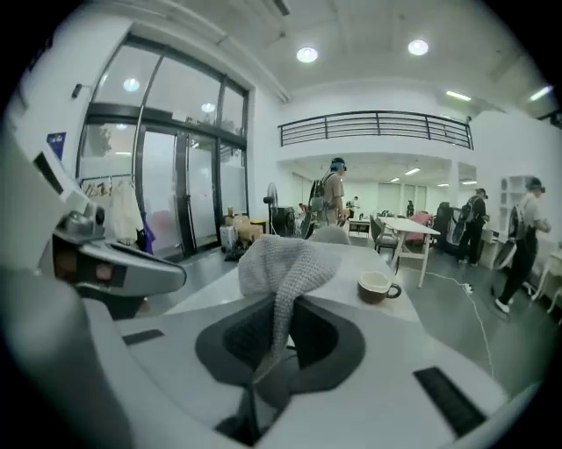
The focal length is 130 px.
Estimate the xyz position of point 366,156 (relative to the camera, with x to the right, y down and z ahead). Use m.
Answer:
(2.238, -1.922, 2.994)

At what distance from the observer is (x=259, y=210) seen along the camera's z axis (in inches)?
138.29

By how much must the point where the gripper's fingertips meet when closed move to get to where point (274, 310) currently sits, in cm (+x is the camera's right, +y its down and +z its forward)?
(0.0, 0.7, -1.9)

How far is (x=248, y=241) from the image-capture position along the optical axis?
8.337ft

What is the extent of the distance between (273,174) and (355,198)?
3289 mm

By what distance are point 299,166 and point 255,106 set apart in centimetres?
240.0

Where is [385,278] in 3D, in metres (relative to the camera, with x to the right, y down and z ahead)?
(0.307, 0.155, 0.331)

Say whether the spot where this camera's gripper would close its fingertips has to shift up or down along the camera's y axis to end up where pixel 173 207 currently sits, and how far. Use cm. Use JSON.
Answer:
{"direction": "up", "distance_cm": 41.2}

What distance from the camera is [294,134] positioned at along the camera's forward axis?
3640 millimetres

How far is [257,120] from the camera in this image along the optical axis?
3.015 m

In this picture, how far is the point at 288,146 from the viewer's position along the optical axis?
3.785m

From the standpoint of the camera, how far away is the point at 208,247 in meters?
2.620

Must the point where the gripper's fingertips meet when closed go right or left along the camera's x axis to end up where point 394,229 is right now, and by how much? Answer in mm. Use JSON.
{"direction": "right", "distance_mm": 1267}

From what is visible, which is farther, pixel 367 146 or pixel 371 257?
pixel 367 146

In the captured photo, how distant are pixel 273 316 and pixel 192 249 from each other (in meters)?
2.905

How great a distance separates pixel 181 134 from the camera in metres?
1.809

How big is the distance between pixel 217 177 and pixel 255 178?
98.1cm

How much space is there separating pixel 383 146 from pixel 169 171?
15.235ft

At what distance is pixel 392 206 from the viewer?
13.313ft

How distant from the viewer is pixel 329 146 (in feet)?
10.525

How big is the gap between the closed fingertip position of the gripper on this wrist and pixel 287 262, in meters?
0.026

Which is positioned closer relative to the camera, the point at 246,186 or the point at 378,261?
the point at 378,261

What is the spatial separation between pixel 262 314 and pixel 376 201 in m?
5.781

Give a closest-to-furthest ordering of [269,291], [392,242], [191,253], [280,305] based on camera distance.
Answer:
[280,305], [269,291], [392,242], [191,253]

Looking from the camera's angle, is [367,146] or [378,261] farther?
[367,146]

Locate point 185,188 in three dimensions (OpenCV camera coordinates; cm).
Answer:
(-183.6, -74.2, 210.9)

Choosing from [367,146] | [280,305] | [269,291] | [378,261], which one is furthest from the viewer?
[367,146]
